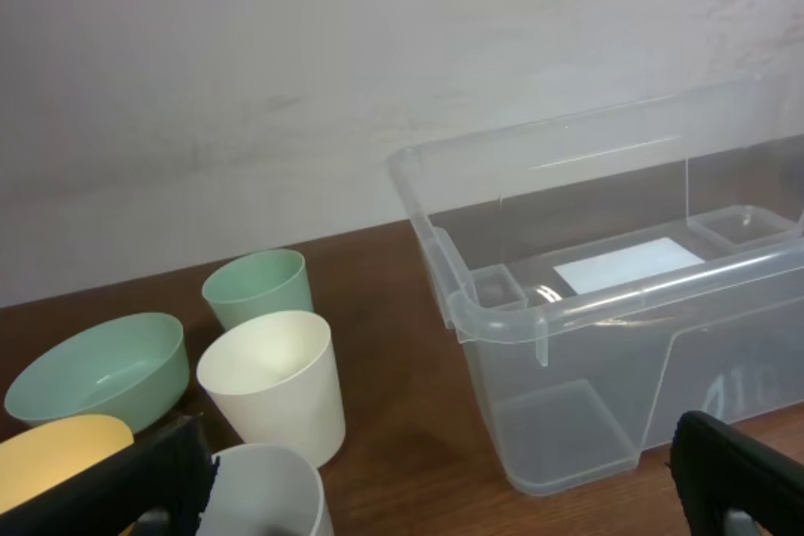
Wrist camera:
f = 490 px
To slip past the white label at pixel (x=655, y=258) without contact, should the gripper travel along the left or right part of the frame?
left
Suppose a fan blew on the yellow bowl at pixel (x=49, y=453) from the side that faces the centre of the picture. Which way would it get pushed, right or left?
left
